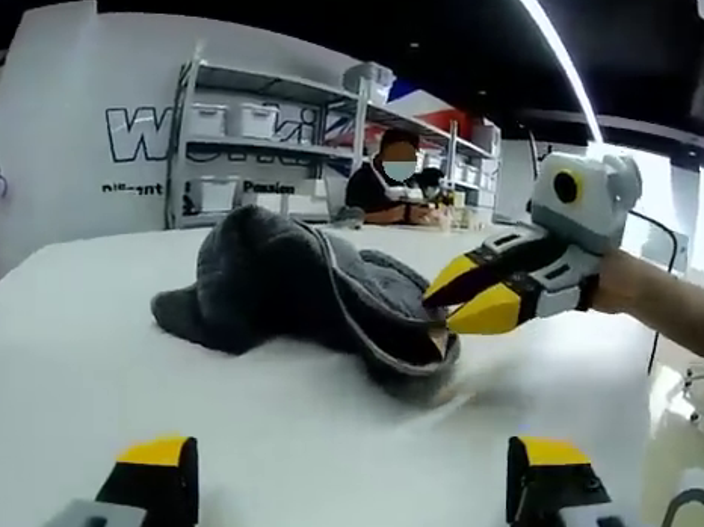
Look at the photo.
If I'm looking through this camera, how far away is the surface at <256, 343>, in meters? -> ~0.264 m.
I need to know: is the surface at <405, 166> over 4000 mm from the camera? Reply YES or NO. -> NO.
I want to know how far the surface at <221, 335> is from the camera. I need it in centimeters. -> ~23.7 cm.
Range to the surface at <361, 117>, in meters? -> ~2.587 m.
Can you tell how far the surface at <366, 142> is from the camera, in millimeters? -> ~3502 mm.
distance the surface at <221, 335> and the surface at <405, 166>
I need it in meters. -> ~1.660 m.
